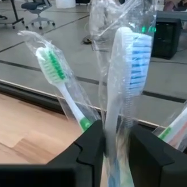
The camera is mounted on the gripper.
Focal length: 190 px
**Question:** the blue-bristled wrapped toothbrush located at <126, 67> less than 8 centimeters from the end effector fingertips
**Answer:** yes

